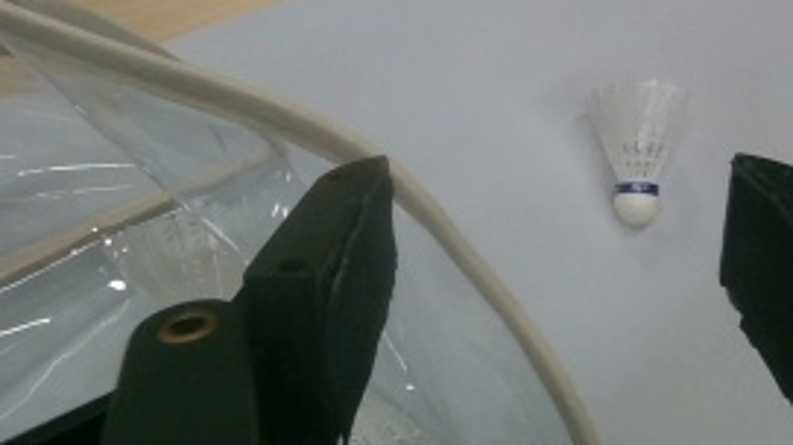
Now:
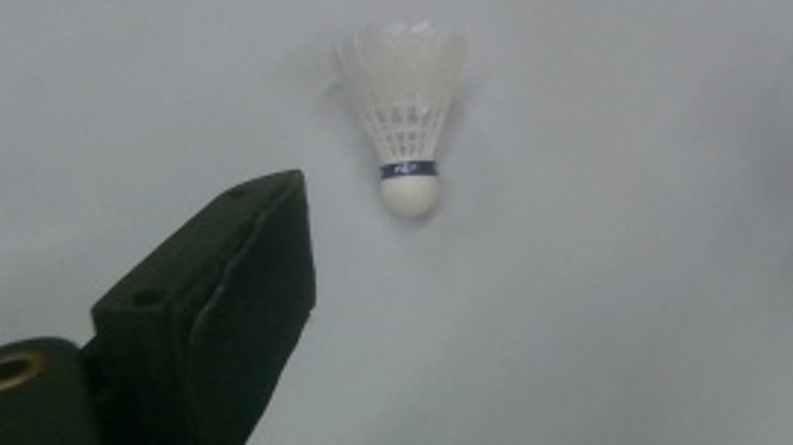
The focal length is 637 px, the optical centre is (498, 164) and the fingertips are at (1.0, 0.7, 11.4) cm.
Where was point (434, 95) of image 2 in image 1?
[664, 134]
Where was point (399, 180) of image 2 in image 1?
[631, 195]
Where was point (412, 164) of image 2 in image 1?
[643, 184]
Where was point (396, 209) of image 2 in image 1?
[625, 217]
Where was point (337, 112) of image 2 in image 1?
[581, 137]
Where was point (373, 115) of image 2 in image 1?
[619, 146]
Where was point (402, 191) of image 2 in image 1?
[632, 204]
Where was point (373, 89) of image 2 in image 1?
[622, 127]
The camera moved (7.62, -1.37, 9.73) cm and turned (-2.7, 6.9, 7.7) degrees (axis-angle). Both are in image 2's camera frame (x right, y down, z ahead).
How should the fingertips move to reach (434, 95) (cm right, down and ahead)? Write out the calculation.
In image 1: (664, 134)
Lens distortion: small
Without the rotation = (664, 134) rotated by (2.7, -6.9, -7.7) degrees = (578, 88)
Disparity in x = 578 - 434 = 144 px
Pixels from centre = 578 - 498 = 80 px
Depth = (focal length · move right - pixels from centre · move ahead) / disparity = (637 · 7.62 - 80 · 9.73) / 144 = (4853.94 - 778.4) / 144 = 4075.54 / 144 = 28.3 cm
Right of the camera = (x - centre x) · depth / focal length = (434 - 498) · 28.3 / 637 = -2.8 cm
Down from the camera = (y - centre y) · depth / focal length = (95 - 164) · 28.3 / 637 = -3.1 cm
From the fingertips = (right, down, depth) - fingertips = (-2.8, -3.1, 28.3) - (1.0, 0.7, 11.4) = (-3.8, -3.8, 16.9) cm
Between the fingers? no
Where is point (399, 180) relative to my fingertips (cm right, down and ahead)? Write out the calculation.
In image 1: (631, 195)
Lens distortion: small
Without the rotation = (631, 195) rotated by (2.7, -6.9, -7.7) degrees = (554, 152)
Disparity in x = 554 - 399 = 155 px
Pixels from centre = 554 - 498 = 56 px
Depth = (focal length · move right - pixels from centre · move ahead) / disparity = (637 · 7.62 - 56 · 9.73) / 155 = (4853.94 - 544.88) / 155 = 4309.06 / 155 = 27.8 cm
Right of the camera = (x - centre x) · depth / focal length = (399 - 498) · 27.8 / 637 = -4.3 cm
Down from the camera = (y - centre y) · depth / focal length = (180 - 164) · 27.8 / 637 = 0.7 cm
From the fingertips = (right, down, depth) - fingertips = (-4.3, 0.7, 27.8) - (1.0, 0.7, 11.4) = (-5.3, 0.0, 16.4) cm
Between the fingers? no
